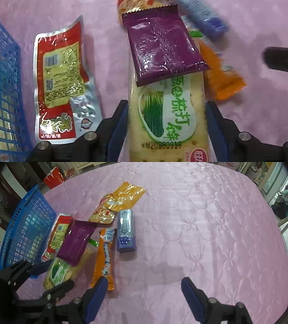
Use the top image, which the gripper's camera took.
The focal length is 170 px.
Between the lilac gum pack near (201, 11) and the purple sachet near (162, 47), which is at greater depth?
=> the lilac gum pack
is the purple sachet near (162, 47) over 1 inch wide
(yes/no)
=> yes
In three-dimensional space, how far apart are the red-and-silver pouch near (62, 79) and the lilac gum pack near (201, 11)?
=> roughly 7.0 inches
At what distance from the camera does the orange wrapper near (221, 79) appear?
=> roughly 6.2 inches
